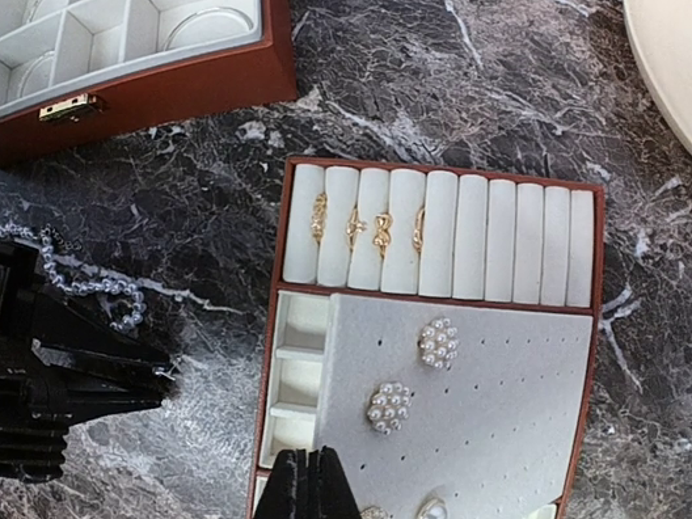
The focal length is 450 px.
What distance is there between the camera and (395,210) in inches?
7.86

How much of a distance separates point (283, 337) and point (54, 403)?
0.11m

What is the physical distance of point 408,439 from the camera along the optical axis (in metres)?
0.11

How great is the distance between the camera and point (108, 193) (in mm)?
241

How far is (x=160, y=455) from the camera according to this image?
0.22 meters

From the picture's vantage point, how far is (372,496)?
0.354ft

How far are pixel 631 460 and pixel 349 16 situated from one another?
0.30 meters

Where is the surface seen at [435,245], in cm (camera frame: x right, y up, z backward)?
(3.9, 0.6, -19.5)

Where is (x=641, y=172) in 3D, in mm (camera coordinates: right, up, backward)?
(168, 46, -214)

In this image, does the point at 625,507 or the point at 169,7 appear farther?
the point at 169,7

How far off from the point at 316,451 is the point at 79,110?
20.4cm

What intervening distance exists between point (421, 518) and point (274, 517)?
71mm

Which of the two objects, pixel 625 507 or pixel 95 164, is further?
pixel 95 164

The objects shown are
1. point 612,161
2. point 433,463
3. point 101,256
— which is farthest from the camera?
point 101,256

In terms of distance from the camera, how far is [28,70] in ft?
0.83

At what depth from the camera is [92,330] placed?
0.596ft

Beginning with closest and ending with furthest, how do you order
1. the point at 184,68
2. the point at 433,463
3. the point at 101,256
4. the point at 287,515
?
the point at 287,515, the point at 433,463, the point at 184,68, the point at 101,256

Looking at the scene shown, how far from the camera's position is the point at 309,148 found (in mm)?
232

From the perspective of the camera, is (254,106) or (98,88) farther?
(254,106)

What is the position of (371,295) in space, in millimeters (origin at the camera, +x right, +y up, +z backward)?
(11, -16, -197)

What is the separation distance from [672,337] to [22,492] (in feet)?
1.39

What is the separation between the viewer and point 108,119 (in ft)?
0.72

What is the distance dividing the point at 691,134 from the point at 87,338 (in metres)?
0.32
